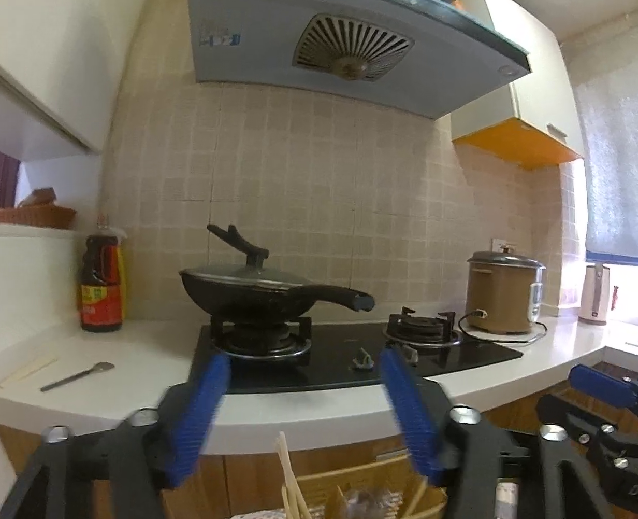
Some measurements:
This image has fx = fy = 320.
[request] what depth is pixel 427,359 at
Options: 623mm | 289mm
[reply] 623mm
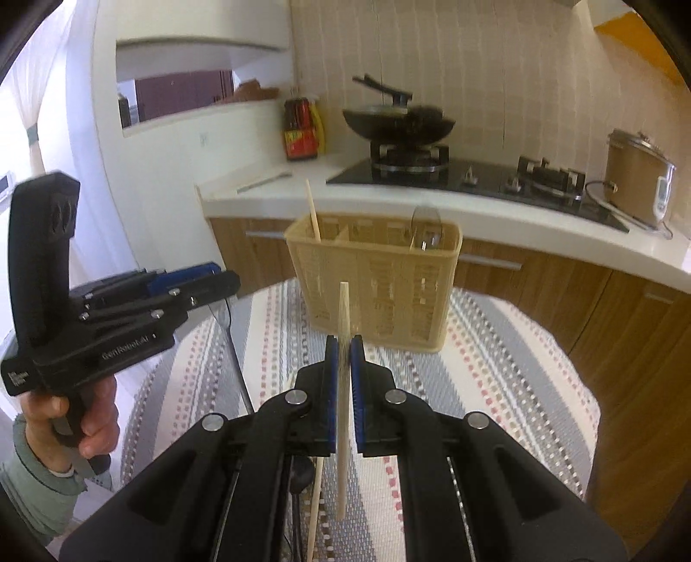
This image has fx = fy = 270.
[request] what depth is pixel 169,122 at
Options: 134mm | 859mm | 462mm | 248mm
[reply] 462mm
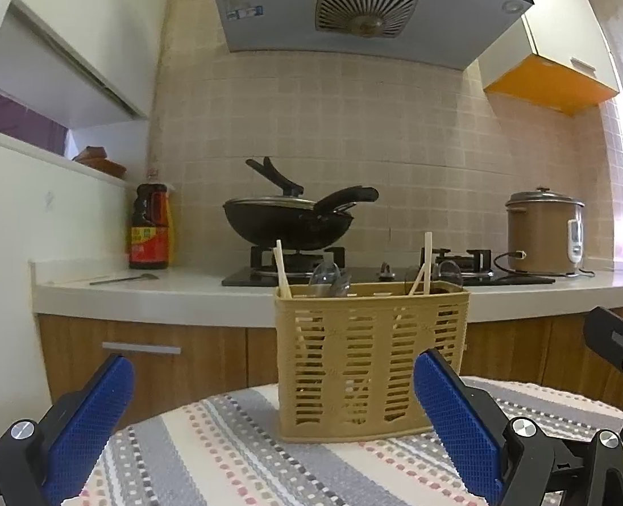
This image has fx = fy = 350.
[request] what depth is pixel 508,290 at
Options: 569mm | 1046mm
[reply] 569mm
